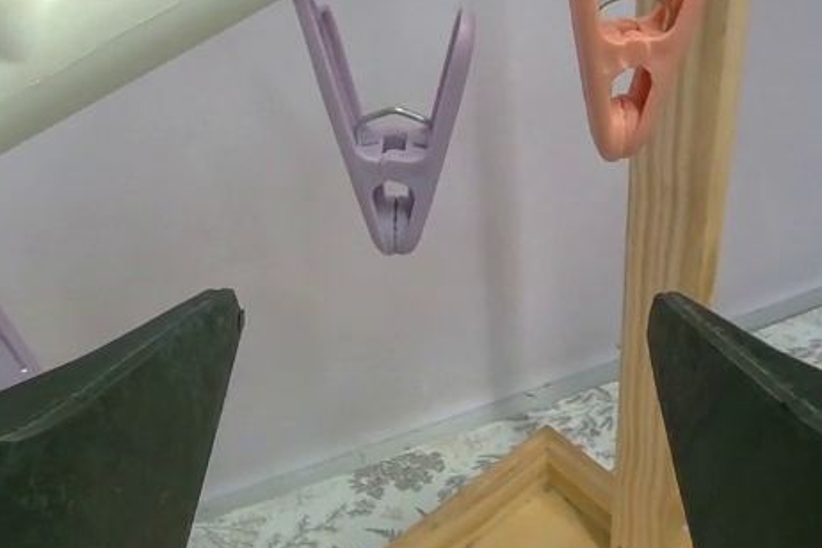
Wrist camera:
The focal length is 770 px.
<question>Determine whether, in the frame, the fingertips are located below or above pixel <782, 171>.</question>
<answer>below</answer>
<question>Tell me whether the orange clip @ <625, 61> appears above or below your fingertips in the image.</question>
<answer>above</answer>
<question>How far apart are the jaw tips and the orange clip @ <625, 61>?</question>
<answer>6 cm</answer>
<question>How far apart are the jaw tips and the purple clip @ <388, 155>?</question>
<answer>3 cm</answer>
